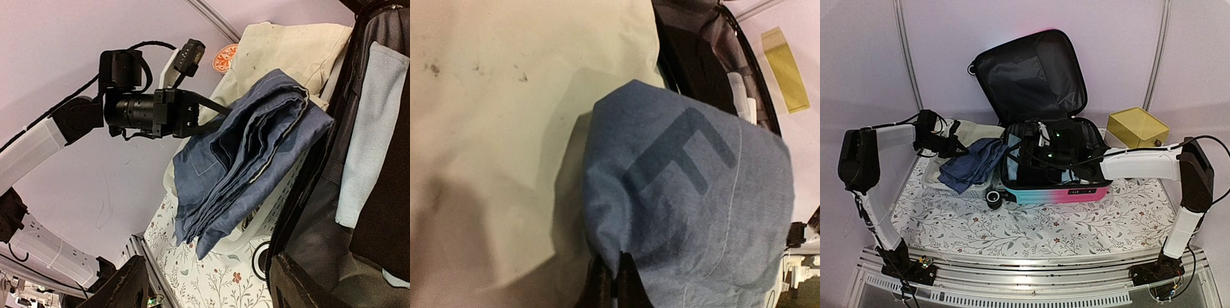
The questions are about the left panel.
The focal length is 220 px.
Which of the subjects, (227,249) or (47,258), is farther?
(47,258)

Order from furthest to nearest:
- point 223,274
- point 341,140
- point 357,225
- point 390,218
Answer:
1. point 223,274
2. point 341,140
3. point 357,225
4. point 390,218

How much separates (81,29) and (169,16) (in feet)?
0.85

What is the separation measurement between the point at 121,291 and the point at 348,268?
0.25 m

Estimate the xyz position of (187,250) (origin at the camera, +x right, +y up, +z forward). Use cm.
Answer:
(-3.7, -20.5, 43.8)

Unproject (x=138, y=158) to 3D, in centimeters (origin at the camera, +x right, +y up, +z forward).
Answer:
(-19.4, -1.4, 62.1)

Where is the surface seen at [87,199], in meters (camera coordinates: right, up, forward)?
(-0.343, -0.133, 0.570)

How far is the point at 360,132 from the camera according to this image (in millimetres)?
205

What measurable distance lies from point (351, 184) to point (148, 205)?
0.59 meters

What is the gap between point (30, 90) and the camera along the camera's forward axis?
16.91 inches

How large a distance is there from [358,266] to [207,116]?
352 mm

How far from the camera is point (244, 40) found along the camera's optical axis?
381 millimetres

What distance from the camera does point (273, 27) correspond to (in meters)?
0.32

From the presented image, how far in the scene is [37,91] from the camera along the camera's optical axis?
1.448 feet

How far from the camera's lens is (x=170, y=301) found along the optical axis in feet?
1.28

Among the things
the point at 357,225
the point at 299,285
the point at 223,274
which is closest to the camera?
the point at 299,285

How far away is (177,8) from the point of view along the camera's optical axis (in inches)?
22.26

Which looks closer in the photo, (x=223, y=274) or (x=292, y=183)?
(x=292, y=183)

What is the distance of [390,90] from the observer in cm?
20.3

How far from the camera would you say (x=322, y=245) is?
195mm

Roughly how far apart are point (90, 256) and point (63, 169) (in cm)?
25.6

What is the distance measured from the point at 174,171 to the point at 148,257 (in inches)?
13.32
